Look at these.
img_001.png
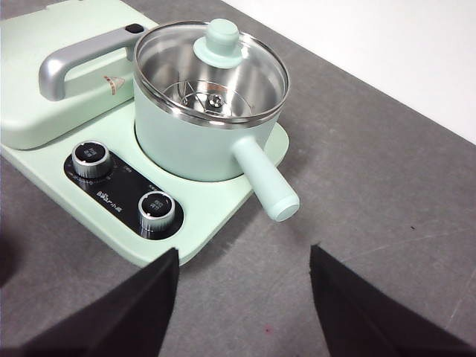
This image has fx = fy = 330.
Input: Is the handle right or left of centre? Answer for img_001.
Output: left
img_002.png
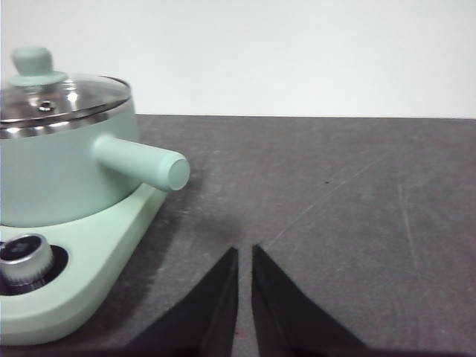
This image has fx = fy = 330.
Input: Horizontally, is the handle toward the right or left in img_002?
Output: left
